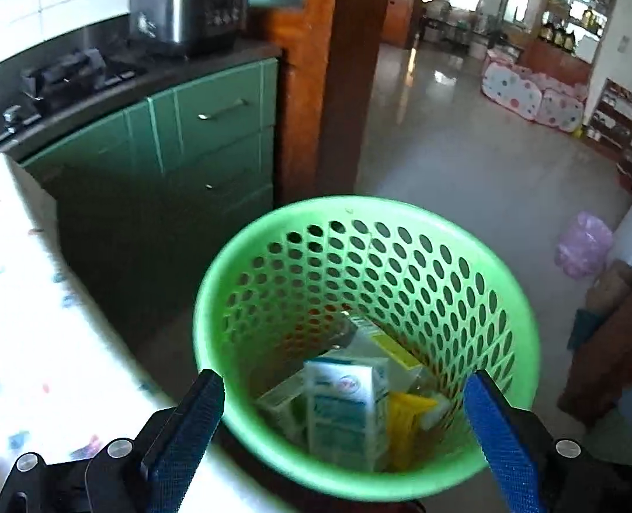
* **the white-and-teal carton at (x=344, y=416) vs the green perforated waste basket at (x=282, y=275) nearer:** white-and-teal carton
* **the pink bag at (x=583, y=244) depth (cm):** 130.5
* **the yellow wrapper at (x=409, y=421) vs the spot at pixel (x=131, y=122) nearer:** yellow wrapper at (x=409, y=421)
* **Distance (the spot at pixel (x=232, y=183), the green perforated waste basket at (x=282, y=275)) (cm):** 72.7
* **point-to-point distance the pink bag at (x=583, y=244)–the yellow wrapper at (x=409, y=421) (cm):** 152.6
